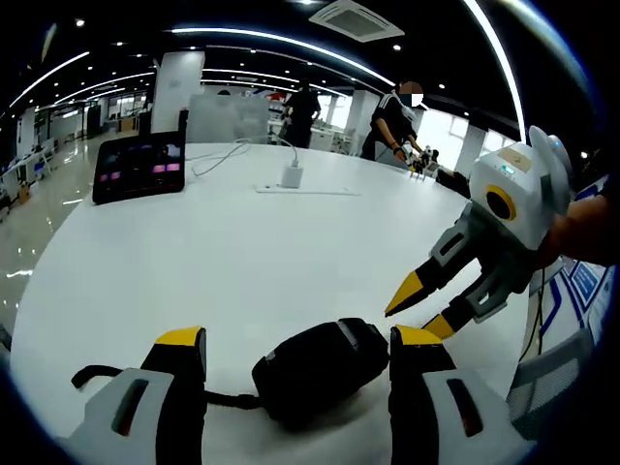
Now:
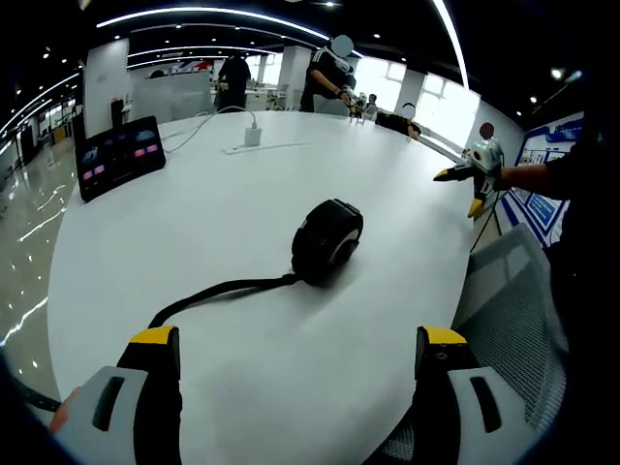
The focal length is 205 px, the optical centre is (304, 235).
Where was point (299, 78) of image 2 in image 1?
[365, 124]
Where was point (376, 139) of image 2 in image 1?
[434, 199]
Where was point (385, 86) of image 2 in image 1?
[447, 142]
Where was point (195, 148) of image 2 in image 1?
[226, 177]
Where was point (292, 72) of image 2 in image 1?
[359, 117]
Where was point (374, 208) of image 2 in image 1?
hidden
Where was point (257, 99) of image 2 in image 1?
[321, 139]
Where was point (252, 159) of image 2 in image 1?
[283, 202]
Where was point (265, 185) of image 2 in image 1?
[282, 243]
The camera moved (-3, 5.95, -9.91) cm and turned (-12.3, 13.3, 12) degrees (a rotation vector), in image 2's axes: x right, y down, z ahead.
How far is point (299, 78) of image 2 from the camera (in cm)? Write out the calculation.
In image 1: (365, 124)
Lens distortion: too large to triangulate
Estimated depth ~ 463.4 cm
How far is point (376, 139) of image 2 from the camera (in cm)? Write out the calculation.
In image 1: (434, 199)
Lens distortion: too large to triangulate
Estimated depth ~ 101.8 cm
